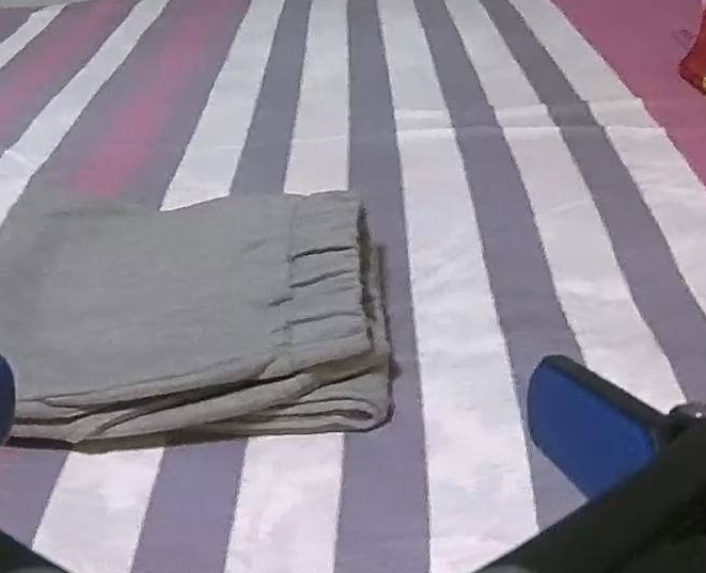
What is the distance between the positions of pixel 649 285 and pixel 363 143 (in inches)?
12.91

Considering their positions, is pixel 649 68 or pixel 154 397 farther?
pixel 649 68

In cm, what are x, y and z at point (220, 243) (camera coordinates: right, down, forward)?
(-9.0, -2.9, 53.9)

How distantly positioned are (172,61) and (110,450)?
0.703 m

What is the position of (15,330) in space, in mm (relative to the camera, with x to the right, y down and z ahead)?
(-217, 33, 483)

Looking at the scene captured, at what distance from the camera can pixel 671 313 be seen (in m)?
0.523

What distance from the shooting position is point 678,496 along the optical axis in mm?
77

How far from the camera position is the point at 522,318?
529 millimetres

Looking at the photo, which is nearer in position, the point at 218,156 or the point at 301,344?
the point at 301,344

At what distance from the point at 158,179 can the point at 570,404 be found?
0.648m

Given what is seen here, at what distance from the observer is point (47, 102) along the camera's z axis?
2.998ft

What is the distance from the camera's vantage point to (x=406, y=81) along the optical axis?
886 millimetres

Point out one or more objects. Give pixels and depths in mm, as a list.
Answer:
- pants [174, 315]: 485 mm

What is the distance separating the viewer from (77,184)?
72.3 cm

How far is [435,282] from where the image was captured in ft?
1.868

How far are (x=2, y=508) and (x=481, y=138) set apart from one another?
21.57 inches

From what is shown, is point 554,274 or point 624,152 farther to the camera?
point 624,152

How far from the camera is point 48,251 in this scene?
0.556 meters
